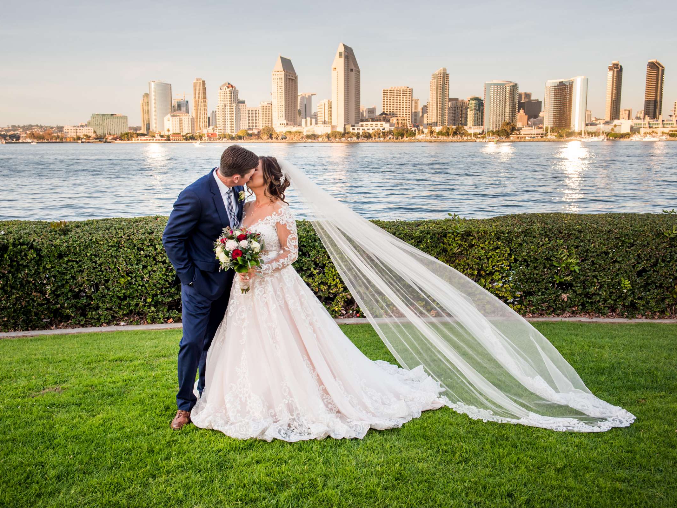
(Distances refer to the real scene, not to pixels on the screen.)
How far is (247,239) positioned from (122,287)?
419 centimetres

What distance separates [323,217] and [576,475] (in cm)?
301

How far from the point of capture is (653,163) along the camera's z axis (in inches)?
3042

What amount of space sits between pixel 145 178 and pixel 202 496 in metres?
58.3

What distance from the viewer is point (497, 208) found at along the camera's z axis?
34911 mm

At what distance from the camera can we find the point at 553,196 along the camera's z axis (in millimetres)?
40757

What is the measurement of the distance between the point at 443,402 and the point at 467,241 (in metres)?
3.57

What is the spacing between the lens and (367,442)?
3897 millimetres

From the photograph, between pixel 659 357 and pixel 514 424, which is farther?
pixel 659 357

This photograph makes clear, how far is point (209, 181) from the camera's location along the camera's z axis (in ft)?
13.3

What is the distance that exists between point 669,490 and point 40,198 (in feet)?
148

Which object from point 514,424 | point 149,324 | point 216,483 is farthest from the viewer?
point 149,324

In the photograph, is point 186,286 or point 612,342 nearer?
point 186,286

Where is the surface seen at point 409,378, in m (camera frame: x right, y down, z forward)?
(0.74, 1.29, 4.85)

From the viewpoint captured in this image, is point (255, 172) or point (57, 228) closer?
point (255, 172)

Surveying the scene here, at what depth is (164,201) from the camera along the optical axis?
124ft

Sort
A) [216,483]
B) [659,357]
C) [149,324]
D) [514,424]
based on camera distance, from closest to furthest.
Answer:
[216,483] → [514,424] → [659,357] → [149,324]

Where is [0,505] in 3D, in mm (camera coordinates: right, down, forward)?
(-2204, 1644, 3060)

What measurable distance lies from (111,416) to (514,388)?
3697 millimetres

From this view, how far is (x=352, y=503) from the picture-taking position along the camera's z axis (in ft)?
10.3

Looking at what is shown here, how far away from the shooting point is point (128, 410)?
4.40 m

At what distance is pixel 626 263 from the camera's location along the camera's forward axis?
733cm

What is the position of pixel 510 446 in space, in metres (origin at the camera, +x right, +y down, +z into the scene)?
(1.38, 1.55, 3.77)
